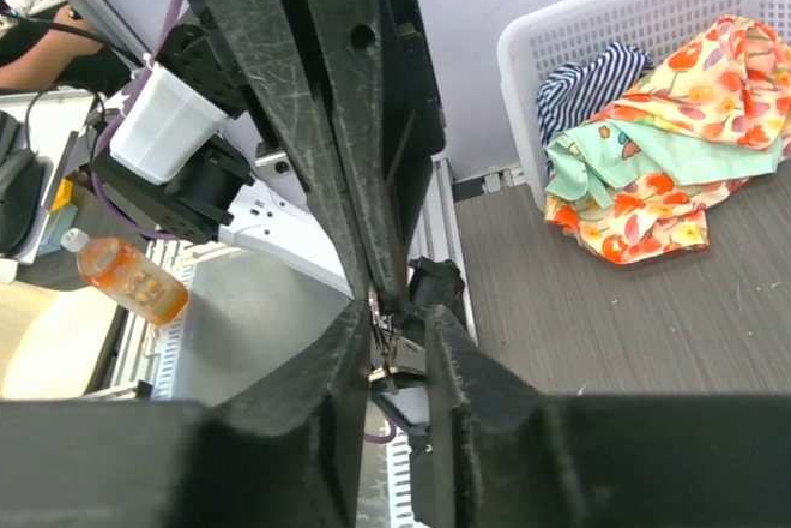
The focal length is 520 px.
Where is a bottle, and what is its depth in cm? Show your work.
Pixel: (119, 270)
Endpoints: (65, 232), (180, 312)
Size in the image = √((180 - 65)² + (312 - 232)²) = 140 px
True size ≈ 20.3 cm
Depth = focal length · true size / size in the image = 520 · 20.3 / 140 = 75.4 cm
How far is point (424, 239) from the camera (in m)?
0.761
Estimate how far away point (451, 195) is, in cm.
79.3
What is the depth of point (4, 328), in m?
1.530
